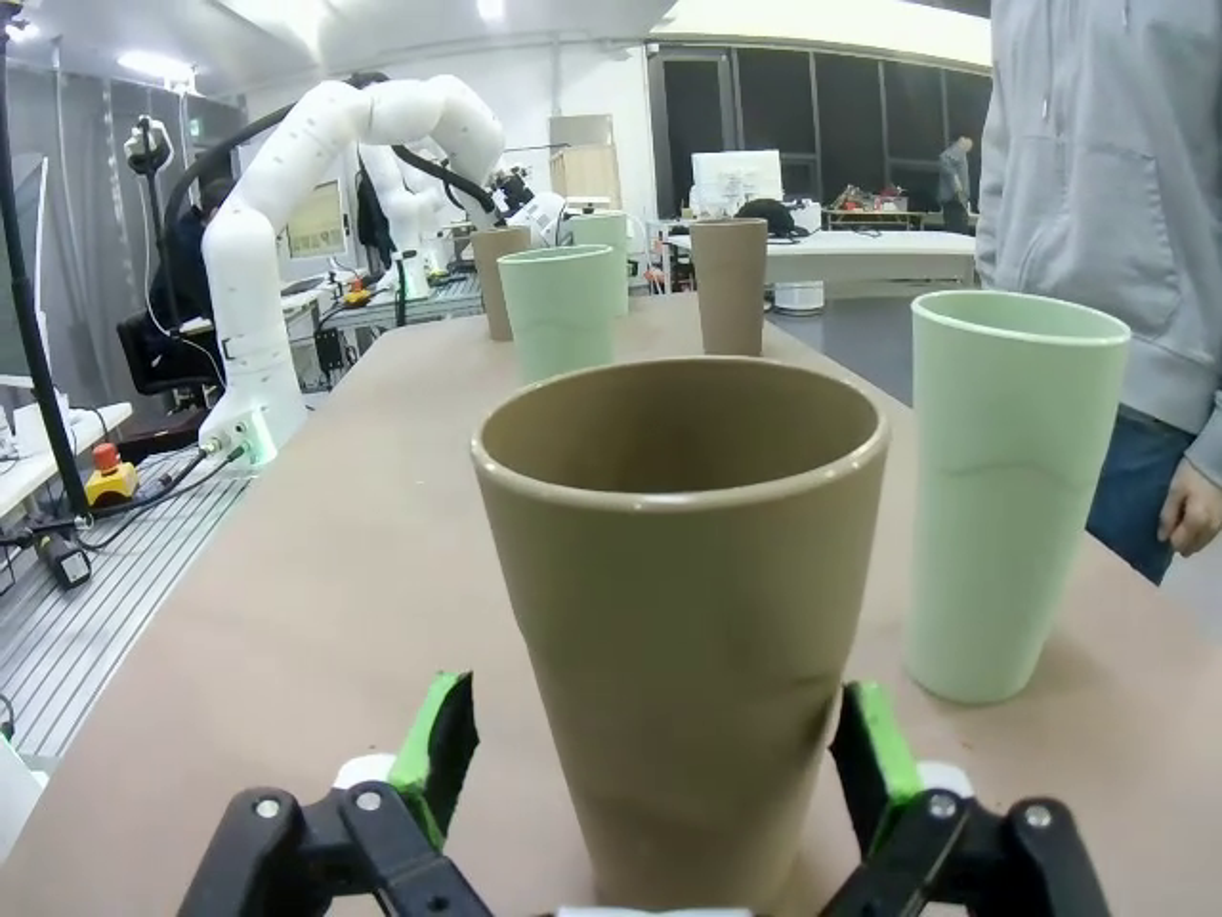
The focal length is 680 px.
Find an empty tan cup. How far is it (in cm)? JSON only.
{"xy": [678, 593], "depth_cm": 11.3}
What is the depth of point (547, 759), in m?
0.26
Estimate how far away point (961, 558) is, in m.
0.24
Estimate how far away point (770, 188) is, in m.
4.88
